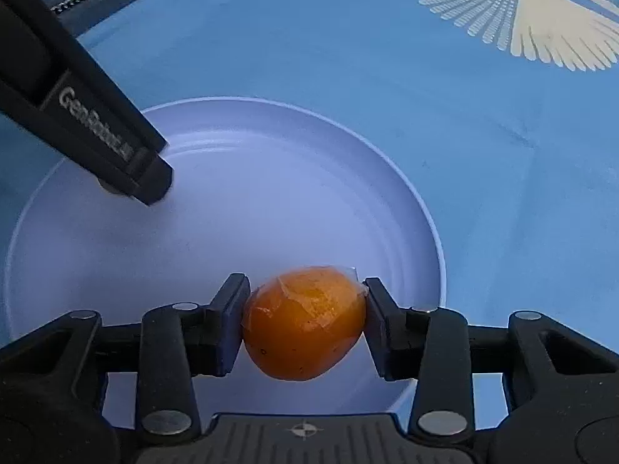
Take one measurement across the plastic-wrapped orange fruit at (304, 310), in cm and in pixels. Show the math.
Actual span ≈ 3.1 cm
Opposite edges: (304, 268), (304, 381)
Apparent span = 381 − 268 = 113 px
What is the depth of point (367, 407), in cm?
16.4
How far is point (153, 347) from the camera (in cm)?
7.9
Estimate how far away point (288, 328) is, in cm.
11.5
